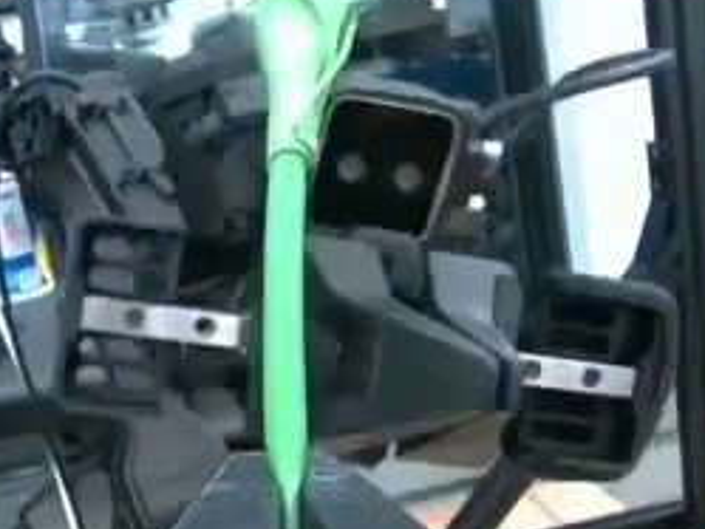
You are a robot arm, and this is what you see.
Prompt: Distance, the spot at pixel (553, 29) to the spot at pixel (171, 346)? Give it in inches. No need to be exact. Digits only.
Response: 131

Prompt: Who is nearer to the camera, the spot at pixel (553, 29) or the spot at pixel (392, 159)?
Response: spot at pixel (392, 159)

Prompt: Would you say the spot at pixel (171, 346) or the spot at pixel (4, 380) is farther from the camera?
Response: spot at pixel (4, 380)

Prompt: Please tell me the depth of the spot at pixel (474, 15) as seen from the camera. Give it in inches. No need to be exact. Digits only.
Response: 143

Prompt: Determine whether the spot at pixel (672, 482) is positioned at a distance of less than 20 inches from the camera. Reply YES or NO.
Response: NO

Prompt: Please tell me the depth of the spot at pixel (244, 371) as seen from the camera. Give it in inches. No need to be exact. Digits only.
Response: 10

